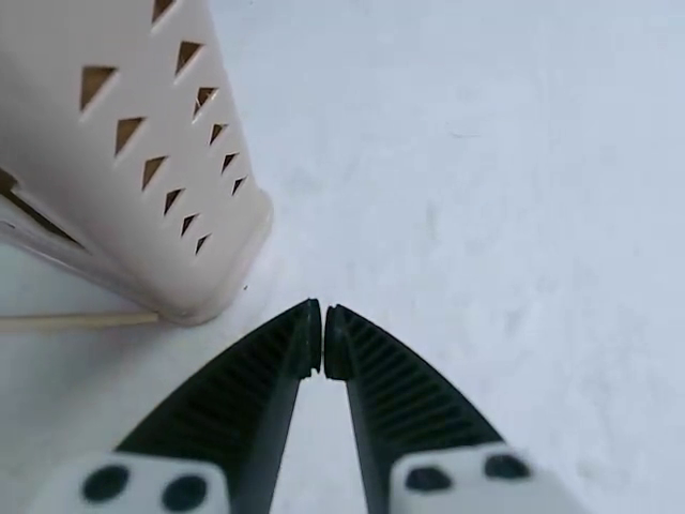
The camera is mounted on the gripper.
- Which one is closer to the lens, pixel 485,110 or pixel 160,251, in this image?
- pixel 160,251
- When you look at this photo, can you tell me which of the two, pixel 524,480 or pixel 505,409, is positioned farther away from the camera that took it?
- pixel 505,409
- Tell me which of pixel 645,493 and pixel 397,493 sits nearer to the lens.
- pixel 397,493
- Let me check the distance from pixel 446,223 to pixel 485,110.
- 2.9 inches
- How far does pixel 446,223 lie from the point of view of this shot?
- 9.2 inches
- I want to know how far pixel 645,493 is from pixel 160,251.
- 7.8 inches
